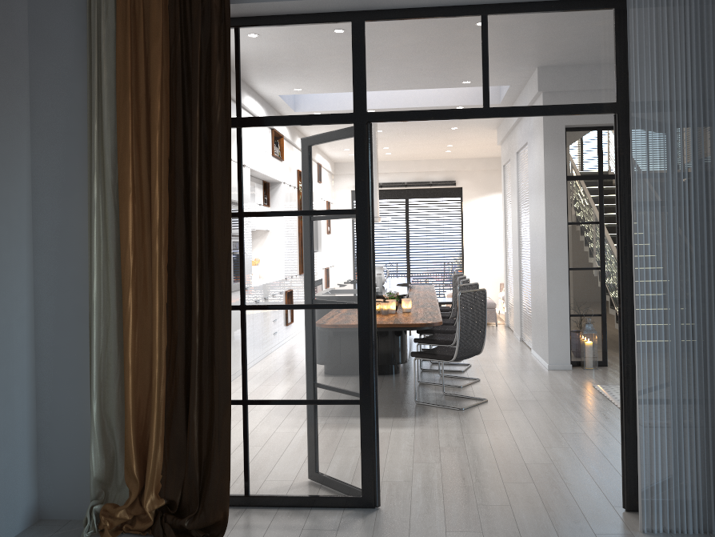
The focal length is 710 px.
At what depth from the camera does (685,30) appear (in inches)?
134

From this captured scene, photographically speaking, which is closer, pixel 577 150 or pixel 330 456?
pixel 330 456

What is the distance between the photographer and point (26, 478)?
3.74m

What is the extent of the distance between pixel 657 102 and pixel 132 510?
3316 millimetres

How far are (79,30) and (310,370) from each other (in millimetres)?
2210

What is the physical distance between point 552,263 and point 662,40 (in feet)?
15.1

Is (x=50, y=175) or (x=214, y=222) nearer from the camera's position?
(x=214, y=222)

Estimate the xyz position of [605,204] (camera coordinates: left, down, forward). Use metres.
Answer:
(-4.22, -1.09, 12.01)

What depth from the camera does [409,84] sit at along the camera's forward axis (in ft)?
12.5

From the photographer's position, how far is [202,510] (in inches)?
139

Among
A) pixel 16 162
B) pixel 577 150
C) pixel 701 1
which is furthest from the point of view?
pixel 577 150

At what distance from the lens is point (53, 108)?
3.77 meters

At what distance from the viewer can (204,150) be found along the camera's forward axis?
11.8 feet

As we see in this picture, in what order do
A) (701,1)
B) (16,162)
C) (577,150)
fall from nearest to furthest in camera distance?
(701,1)
(16,162)
(577,150)

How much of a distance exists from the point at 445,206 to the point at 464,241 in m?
0.95

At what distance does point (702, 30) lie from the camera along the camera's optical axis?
3413 mm

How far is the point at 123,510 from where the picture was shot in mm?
3634

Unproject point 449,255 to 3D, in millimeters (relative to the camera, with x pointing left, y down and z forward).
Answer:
(-2150, -303, 16640)

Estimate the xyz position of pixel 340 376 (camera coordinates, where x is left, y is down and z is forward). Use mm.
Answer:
(94, 589, 3896)

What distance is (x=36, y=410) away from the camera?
12.6 ft

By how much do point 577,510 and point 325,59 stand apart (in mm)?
2771

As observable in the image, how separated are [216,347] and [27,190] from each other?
1.34 m
